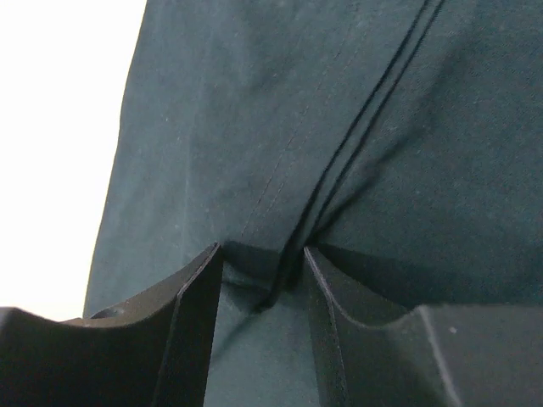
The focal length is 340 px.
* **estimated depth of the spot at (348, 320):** 6 centimeters
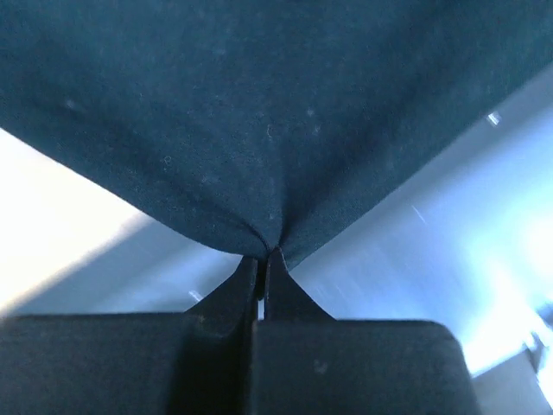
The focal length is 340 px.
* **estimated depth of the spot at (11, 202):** 17 centimeters
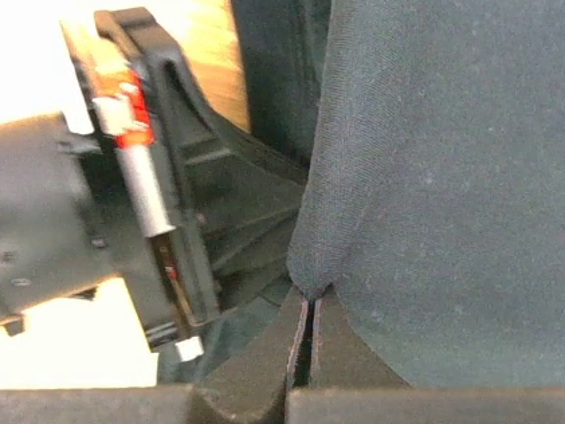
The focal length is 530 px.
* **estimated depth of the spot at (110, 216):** 15 centimeters
